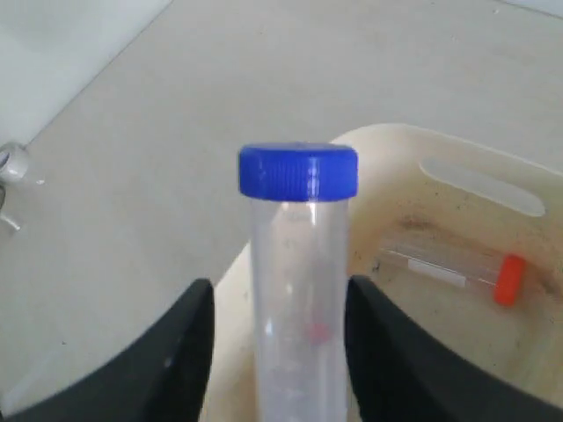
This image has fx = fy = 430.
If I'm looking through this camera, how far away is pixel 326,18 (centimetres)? 58.1cm
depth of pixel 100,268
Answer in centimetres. 51.1cm
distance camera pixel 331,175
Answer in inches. 4.1in
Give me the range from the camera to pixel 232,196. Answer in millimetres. 487mm
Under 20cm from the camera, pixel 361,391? yes
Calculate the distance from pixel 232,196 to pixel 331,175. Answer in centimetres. 39.0cm
